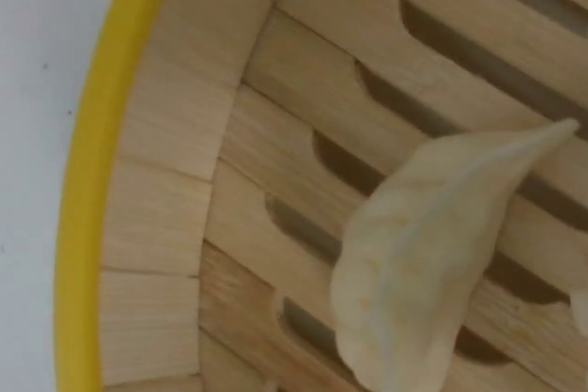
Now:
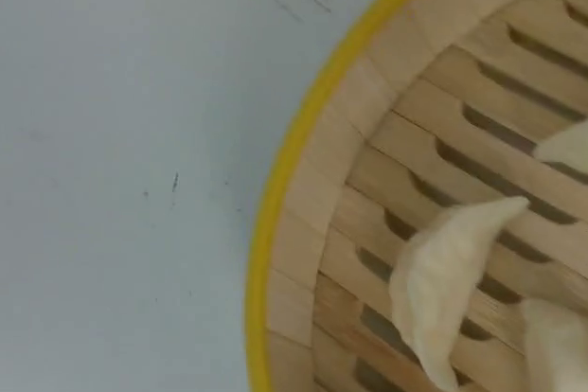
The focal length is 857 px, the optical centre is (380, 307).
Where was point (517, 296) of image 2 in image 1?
[554, 293]
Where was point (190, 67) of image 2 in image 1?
out of view
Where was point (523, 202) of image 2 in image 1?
[569, 127]
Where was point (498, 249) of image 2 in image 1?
[518, 206]
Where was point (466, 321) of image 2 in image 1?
[464, 334]
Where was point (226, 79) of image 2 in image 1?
out of view
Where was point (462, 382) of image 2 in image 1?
out of view
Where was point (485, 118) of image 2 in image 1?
out of view
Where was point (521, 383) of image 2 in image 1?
out of view
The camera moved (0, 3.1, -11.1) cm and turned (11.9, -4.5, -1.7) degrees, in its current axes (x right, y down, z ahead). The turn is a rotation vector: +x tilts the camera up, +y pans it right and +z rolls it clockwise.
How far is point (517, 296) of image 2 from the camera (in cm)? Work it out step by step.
Same point in image 1: (554, 293)
Lens distortion: small
With the camera's turn undone = (554, 293) rotated by (-11.9, 4.5, 1.7) degrees = (627, 481)
Shift in y = 481 − 296 = 185 px
Pixels from centre = 481 − 307 = 174 px
Depth = (focal length × move down − pixels from centre × move ahead) ÷ shift = (857 × 3.1 − 174 × (-11.1)) ÷ 185 = (2656.7 − (-1931.4)) ÷ 185 = 4588.1 ÷ 185 = 24.8 cm
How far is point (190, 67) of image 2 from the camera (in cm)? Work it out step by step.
Same point in image 1: out of view, so can't triangulate
Estimated depth ≈ 36.5 cm
